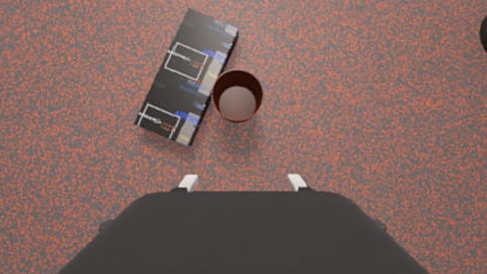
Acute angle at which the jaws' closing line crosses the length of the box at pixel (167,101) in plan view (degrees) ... 67
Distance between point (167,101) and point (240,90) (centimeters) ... 9.6
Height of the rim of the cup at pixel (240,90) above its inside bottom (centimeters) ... 4.9
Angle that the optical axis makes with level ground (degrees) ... 86
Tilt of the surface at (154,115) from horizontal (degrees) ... 0
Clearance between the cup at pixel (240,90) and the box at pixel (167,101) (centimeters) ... 0.9
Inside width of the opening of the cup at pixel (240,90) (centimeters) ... 5.5
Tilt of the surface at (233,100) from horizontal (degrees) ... 0
